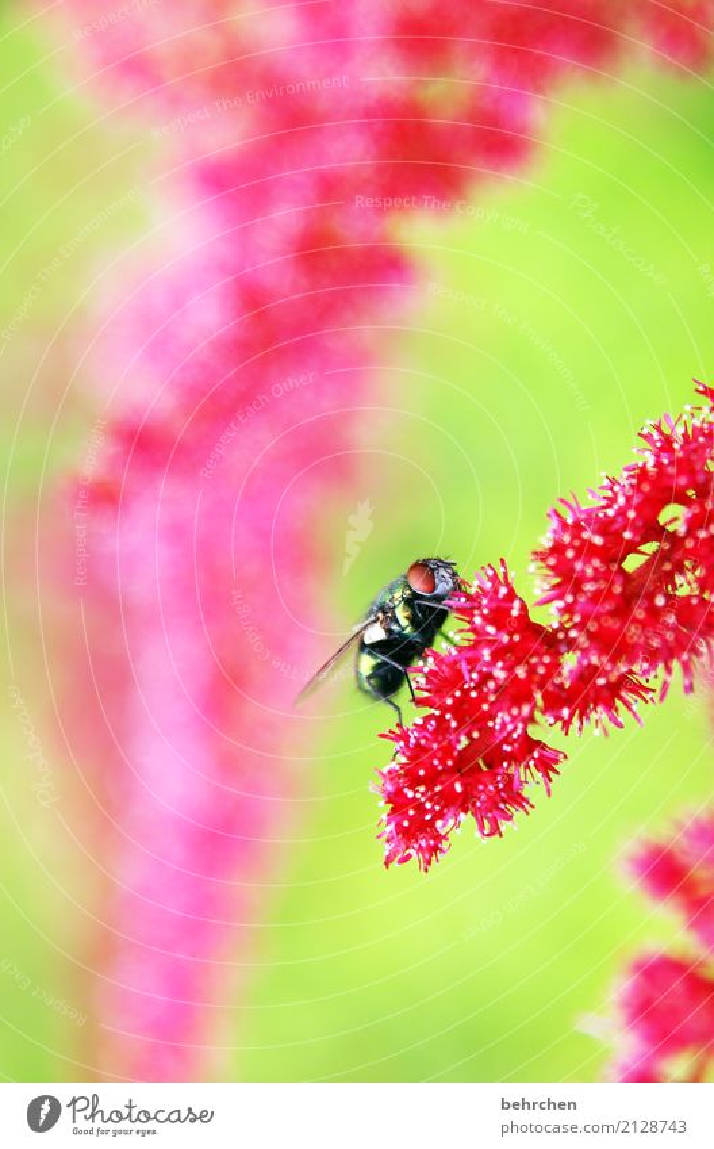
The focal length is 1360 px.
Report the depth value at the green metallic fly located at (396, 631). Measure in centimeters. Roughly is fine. about 7 centimeters
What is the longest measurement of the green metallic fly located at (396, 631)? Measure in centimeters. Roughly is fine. about 1 centimeter
